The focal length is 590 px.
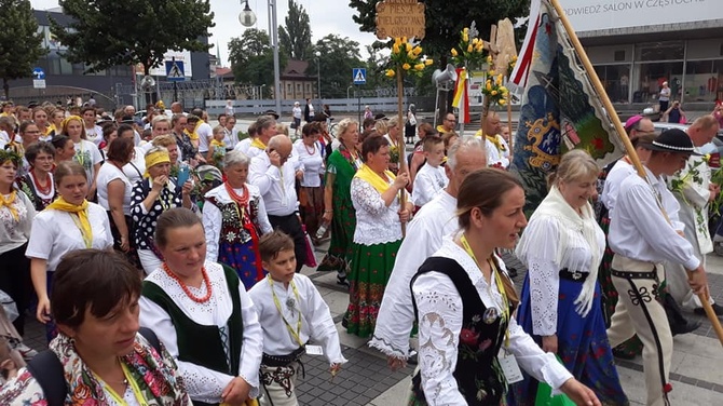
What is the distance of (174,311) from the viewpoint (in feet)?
8.91

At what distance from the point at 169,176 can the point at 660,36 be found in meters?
33.1

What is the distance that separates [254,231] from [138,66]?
26.2 m

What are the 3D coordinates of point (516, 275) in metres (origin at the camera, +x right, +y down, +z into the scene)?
(2.03, 0.95, 7.75)

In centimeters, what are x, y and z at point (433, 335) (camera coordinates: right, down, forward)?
(27, 50, 225)

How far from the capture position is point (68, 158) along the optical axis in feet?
23.2

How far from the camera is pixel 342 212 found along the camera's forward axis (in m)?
7.17

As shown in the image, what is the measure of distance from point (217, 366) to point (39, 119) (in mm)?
9758

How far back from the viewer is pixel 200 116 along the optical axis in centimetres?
1296

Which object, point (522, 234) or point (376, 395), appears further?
point (376, 395)

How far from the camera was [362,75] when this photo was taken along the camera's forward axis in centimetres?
1984

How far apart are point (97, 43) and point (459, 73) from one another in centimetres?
1994

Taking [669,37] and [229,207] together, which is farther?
[669,37]

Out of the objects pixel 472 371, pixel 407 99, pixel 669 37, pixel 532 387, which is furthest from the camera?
pixel 407 99

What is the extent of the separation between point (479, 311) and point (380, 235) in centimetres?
334

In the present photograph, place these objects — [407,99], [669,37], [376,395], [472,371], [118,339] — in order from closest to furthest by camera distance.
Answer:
[118,339], [472,371], [376,395], [669,37], [407,99]

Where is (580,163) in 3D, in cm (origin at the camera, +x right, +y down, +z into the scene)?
(137, -25, 371)

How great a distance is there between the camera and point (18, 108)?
1545 cm

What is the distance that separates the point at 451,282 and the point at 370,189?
3.24 meters

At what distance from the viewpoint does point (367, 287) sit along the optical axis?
575 centimetres

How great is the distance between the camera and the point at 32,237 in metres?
4.41

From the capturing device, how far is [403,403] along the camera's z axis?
4586mm

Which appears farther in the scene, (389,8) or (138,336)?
(389,8)
